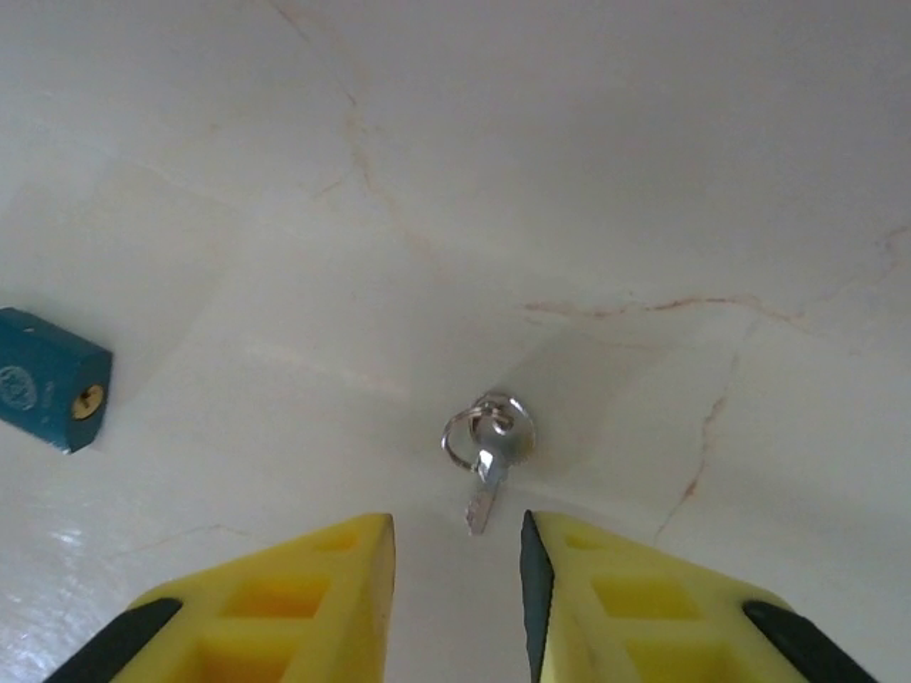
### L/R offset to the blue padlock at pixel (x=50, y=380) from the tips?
left 8.5 cm

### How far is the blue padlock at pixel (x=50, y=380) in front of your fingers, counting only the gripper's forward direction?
~2.9 cm

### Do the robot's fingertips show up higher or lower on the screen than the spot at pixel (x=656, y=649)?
higher

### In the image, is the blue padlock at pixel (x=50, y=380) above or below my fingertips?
above

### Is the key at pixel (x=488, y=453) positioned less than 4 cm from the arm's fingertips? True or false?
true

